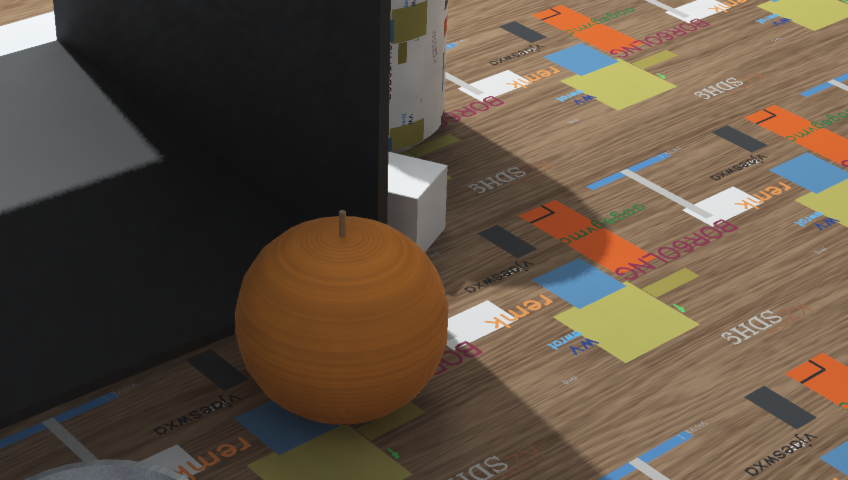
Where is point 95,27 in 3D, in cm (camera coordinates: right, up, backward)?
(-16.7, 10.8, -90.3)

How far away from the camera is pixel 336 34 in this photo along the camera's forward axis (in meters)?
0.729

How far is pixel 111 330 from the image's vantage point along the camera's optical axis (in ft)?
2.350

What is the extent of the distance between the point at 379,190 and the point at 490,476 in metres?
0.146

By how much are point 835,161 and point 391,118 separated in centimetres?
21.7

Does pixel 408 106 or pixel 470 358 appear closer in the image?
pixel 470 358

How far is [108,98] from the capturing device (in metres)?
0.889

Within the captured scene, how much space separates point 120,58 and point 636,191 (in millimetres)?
267

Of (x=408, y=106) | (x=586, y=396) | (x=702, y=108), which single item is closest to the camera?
(x=586, y=396)

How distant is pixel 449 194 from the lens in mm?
828

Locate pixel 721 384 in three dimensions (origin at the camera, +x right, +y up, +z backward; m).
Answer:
(0.118, -0.057, -0.705)

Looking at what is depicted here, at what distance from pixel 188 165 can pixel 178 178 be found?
0.013 meters

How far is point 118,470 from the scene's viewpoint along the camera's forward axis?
24.37 inches

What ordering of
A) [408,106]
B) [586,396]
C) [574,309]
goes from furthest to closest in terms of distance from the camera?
[408,106]
[574,309]
[586,396]

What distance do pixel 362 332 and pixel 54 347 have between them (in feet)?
0.473

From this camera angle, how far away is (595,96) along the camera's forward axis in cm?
91.7

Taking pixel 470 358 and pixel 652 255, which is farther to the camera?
pixel 652 255

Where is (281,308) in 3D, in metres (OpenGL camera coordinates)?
(-0.051, -0.025, -0.637)

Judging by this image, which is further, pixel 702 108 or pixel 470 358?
pixel 702 108

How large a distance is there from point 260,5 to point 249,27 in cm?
1.7

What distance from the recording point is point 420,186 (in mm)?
768

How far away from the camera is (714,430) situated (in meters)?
0.680

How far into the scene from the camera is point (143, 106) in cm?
88.2
